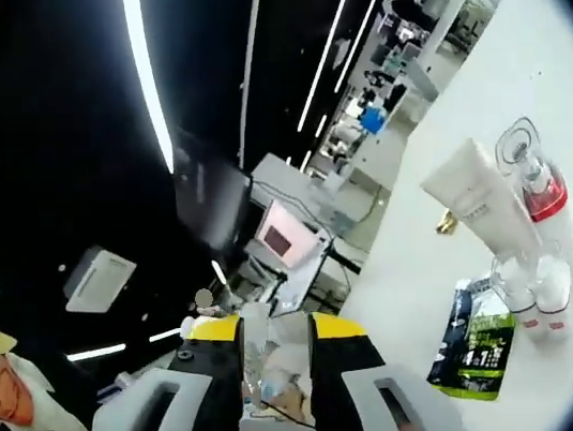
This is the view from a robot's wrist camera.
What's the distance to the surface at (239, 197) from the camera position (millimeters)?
718 millimeters
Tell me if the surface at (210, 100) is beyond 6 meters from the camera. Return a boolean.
false
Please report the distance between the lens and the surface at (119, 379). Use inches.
133.0 inches
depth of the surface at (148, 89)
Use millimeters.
1478 millimeters
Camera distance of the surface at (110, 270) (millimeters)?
2229 millimeters
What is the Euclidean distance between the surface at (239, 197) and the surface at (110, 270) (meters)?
2.704 meters
